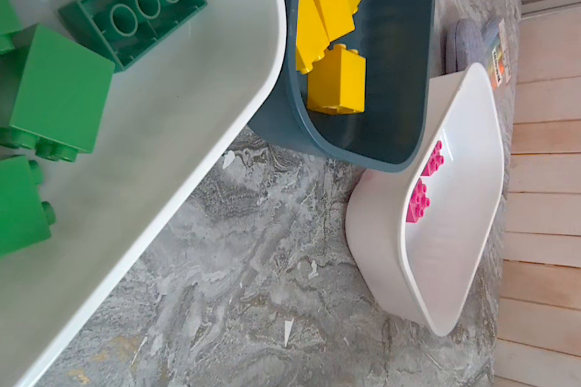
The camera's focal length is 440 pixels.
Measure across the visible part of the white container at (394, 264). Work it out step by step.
Real size ≈ 24.6 cm
Edges: (385, 310), (474, 65)
Size in pixels = √((474 − 385)² + (310 − 65)²) = 261 px
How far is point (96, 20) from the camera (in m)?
0.200
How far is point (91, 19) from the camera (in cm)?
18.9
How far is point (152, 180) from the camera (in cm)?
19.5
